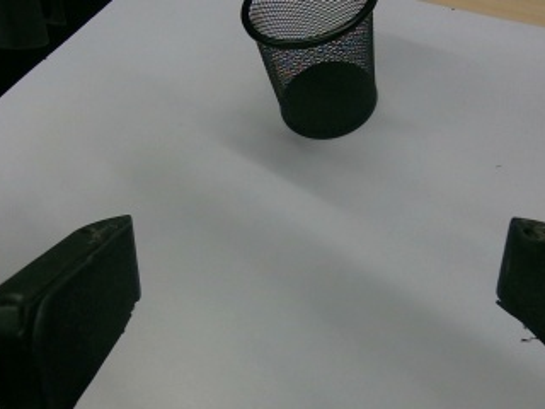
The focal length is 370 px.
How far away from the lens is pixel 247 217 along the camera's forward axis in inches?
11.28

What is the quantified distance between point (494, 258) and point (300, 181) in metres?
0.142

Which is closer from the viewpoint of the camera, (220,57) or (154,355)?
(154,355)

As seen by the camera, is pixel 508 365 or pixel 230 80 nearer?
pixel 508 365

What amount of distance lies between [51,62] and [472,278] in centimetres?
50.6

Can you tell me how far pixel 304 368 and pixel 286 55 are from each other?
0.195 metres

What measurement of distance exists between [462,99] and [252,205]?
0.602 feet

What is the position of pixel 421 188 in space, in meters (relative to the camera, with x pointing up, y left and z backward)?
(0.012, -0.106, -0.259)

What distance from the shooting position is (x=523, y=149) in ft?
0.828

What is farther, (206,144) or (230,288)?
(206,144)

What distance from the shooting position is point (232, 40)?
0.390 meters

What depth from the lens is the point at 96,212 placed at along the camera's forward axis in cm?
32.9

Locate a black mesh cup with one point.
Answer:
[315, 70]

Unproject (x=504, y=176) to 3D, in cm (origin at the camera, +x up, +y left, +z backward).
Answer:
(1.9, -15.9, -24.7)

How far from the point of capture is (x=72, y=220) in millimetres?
331

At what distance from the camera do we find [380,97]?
306 millimetres

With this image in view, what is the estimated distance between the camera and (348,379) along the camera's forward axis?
0.218 metres

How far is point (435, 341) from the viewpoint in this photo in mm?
214
